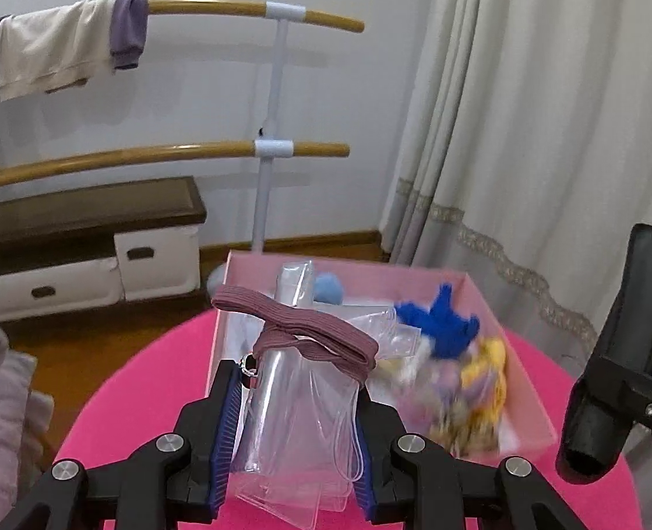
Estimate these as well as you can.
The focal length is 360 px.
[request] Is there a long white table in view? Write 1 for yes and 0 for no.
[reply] 0
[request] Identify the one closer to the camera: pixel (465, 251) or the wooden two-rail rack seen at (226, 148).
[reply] The wooden two-rail rack seen at (226, 148)
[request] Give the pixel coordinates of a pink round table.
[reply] (146, 399)
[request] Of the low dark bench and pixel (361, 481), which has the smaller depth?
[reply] Pixel (361, 481)
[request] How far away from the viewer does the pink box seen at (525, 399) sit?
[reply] 28.8 cm
